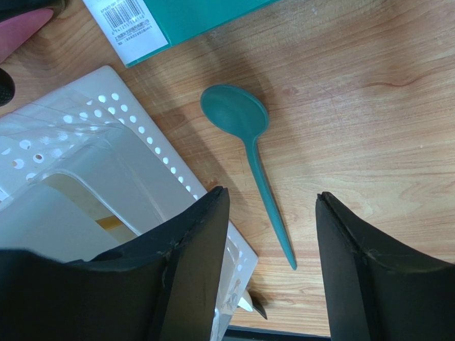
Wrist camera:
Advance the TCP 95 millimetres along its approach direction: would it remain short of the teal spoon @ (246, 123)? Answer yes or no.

no

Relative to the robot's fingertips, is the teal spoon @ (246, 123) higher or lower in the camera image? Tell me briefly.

The teal spoon @ (246, 123) is higher in the camera image.

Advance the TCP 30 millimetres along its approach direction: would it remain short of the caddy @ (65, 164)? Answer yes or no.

no

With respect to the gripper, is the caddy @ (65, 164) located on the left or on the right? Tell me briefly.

Going by the photo, left.

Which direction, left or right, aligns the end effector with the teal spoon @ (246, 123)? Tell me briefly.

The answer is left.

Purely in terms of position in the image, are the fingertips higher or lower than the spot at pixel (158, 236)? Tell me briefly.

In the image, the fingertips appear higher than the spot at pixel (158, 236).

